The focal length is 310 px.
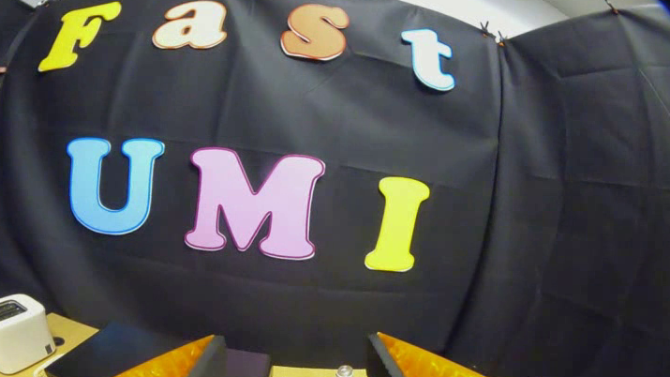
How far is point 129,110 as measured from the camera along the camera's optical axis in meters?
0.735

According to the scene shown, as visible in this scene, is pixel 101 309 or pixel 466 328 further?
pixel 466 328

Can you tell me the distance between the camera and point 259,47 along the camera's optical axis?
794 millimetres

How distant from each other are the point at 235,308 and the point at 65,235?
2.054ft

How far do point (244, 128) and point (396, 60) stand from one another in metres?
0.526

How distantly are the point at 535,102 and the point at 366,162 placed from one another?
66.2 centimetres

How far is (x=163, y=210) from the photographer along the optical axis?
2.486ft

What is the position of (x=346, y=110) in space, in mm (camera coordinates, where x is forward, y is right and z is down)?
(846, 36, -255)

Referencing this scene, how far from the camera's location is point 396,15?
2.901 feet

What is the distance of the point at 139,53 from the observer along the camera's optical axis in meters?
0.735

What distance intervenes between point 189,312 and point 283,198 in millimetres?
484

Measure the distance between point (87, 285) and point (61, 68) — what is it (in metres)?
0.883

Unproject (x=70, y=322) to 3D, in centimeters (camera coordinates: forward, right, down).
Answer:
(62.5, -85.3, 48.4)

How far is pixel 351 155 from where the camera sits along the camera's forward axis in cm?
84.7

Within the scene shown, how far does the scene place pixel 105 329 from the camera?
384 mm

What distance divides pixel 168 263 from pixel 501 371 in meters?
1.117

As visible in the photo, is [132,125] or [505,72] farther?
[505,72]

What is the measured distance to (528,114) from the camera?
2.855 ft

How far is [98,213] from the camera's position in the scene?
718 millimetres

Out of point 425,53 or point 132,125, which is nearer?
point 132,125

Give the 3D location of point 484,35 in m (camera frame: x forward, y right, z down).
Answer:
(0.949, 0.603, -0.694)
